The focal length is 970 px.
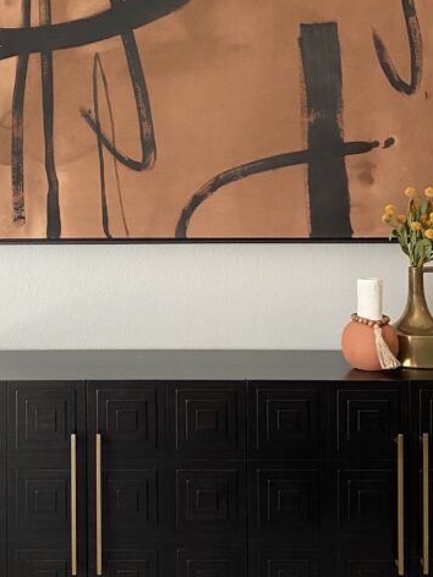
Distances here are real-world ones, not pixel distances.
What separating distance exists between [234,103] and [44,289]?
755 mm

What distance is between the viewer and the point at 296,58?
2716 mm

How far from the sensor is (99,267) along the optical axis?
2.76 m

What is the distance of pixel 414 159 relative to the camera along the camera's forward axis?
2769 mm

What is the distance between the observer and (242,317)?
9.22 ft

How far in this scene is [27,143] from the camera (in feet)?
8.80

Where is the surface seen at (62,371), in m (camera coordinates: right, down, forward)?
(-0.39, 0.21, 2.48)

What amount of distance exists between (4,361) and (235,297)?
68 centimetres

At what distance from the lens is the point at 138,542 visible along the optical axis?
2430 millimetres

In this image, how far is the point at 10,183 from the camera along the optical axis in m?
2.69

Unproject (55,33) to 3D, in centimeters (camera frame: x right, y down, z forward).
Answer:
(-45, -71, 265)

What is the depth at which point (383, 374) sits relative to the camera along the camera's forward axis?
8.23ft

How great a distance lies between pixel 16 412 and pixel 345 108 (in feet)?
4.04

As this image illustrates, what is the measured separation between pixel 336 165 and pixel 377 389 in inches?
26.4

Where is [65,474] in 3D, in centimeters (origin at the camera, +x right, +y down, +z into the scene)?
(-37, 45, 240)

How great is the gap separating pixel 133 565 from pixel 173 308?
2.36 feet

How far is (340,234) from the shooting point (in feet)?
9.11

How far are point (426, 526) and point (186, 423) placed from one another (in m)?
0.62
